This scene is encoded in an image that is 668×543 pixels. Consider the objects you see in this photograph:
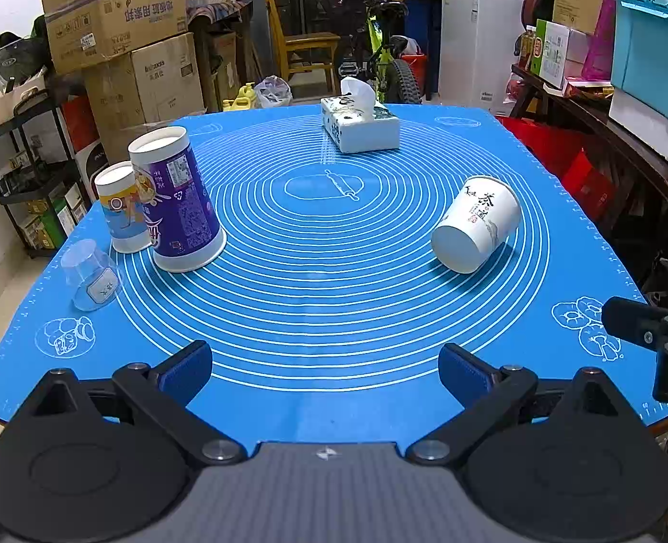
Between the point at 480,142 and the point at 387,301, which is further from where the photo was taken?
the point at 480,142

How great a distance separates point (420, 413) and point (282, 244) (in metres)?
0.201

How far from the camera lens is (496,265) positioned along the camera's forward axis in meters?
0.304

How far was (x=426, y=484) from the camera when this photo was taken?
0.169ft

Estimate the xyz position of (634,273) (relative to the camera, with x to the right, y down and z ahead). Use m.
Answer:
(0.715, 0.013, 0.626)

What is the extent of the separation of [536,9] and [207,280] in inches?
54.38

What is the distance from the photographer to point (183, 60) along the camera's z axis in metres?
1.019

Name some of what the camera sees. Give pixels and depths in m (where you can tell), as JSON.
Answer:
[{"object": "white paper cup", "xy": [477, 225], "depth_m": 0.269}, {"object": "tissue box", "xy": [359, 126], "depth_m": 0.450}, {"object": "blue mat", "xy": [327, 292], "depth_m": 0.291}, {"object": "yellow-and-blue cup", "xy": [121, 213], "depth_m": 0.309}, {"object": "small clear cup", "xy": [90, 275]}, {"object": "purple cup", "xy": [177, 203], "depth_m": 0.276}]

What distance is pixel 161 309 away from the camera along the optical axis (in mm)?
280

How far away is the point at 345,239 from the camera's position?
340mm

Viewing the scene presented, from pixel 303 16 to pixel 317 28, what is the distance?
183 millimetres

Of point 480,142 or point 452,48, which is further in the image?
point 452,48

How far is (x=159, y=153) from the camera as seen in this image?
0.810 ft

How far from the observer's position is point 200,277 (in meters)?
0.307

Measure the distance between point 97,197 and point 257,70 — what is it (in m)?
1.261

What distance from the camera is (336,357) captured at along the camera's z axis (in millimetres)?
246

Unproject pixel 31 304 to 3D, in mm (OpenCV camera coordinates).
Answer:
(-322, 39, 279)

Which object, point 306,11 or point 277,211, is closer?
point 277,211
